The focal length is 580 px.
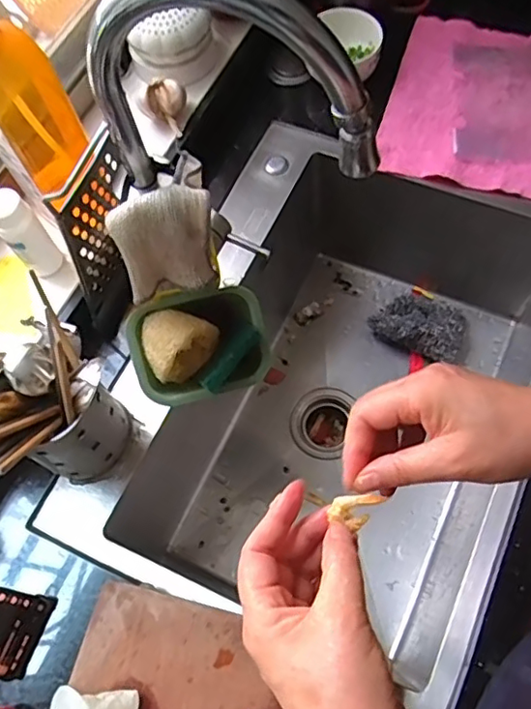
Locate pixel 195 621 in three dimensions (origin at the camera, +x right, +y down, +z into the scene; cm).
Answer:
(-6.4, 24.7, 51.8)

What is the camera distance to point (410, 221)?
2.753 ft

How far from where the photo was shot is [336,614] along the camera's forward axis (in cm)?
26.5

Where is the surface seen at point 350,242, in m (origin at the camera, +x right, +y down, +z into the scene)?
(0.135, -0.174, 0.926)

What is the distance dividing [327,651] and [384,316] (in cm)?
65.2

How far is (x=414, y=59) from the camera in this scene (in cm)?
84.2

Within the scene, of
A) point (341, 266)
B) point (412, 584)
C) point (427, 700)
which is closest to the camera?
point (427, 700)

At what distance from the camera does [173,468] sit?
0.804 m

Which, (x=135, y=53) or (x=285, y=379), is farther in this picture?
(x=285, y=379)

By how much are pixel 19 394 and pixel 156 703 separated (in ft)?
0.979

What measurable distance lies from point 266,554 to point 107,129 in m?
0.338

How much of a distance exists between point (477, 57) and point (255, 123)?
34.8cm

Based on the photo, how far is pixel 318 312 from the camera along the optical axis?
91.8 centimetres

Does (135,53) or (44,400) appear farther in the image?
(135,53)

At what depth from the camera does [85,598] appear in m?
0.556

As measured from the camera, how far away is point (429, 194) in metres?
0.772

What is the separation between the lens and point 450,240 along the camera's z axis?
0.836 metres

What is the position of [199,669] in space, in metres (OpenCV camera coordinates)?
(-0.059, 0.282, 0.497)

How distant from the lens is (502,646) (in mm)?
512

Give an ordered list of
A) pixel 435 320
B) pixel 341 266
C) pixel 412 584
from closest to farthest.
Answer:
pixel 412 584 < pixel 435 320 < pixel 341 266

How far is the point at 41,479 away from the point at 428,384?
47.6 cm

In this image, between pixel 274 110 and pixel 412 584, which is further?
pixel 274 110

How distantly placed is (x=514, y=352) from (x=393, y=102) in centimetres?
39.8
